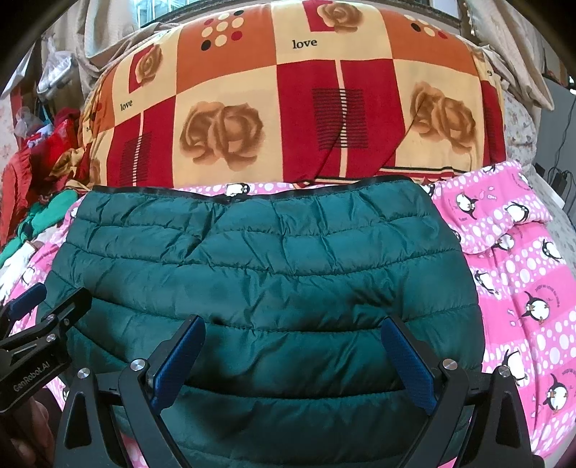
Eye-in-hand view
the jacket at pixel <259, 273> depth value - 15.2 centimetres
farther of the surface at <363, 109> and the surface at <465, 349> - the surface at <363, 109>
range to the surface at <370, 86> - 34.2 centimetres
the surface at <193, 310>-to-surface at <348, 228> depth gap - 5.6 centimetres
